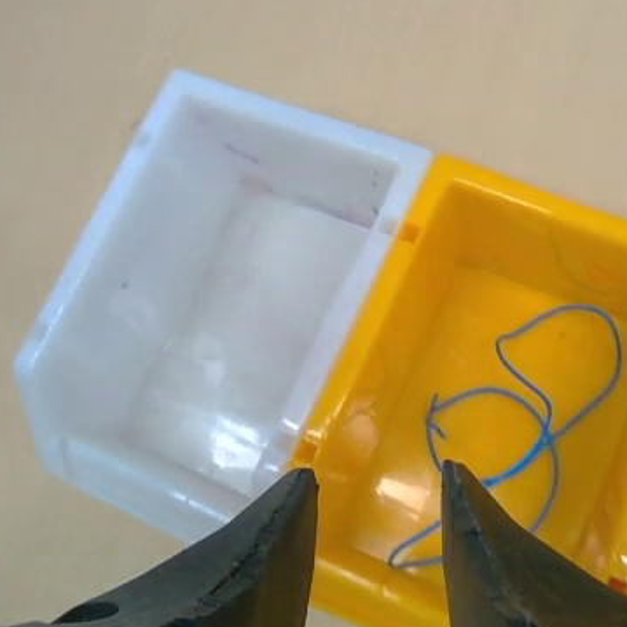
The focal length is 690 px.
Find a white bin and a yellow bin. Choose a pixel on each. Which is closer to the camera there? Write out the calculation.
White bin: at (198, 316), depth ≈ 34.4 cm
Yellow bin: at (489, 252), depth ≈ 30.1 cm
Depths: 30.1 < 34.4
Closer to the camera: yellow bin
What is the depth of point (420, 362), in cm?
32.2
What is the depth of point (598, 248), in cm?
25.7
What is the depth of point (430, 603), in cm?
26.3
